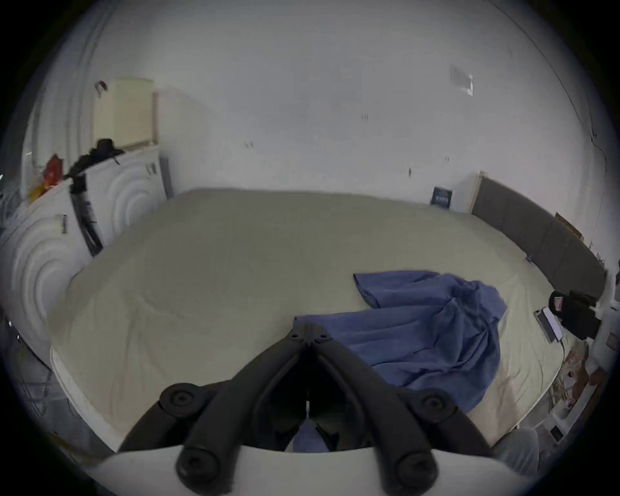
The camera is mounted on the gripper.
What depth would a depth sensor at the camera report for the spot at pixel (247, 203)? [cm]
76.8
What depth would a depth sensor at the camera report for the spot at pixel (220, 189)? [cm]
98.3
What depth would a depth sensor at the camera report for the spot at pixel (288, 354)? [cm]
7.7
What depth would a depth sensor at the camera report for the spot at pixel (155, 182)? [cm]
80.2
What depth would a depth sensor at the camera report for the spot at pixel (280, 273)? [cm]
40.3
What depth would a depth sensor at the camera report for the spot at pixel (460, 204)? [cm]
103.8
